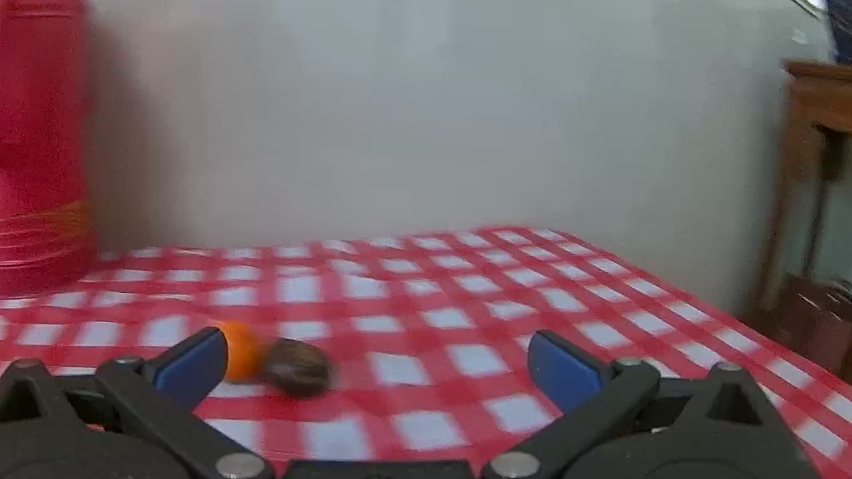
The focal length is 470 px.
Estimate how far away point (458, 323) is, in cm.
36.1
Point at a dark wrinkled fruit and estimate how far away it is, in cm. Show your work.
Pixel: (295, 366)
Edge pixels: (264, 360), (330, 377)
Size in pixels = √((330 − 264)² + (377 − 360)²) = 68 px
Physical size ≈ 4.0 cm
Distance = focal length × physical size / size in pixels = 470 × 4.0 / 68 = 27.6 cm
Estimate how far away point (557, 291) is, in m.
0.414
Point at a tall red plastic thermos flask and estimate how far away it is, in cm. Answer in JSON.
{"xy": [24, 20], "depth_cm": 29.1}
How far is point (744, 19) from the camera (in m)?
0.652
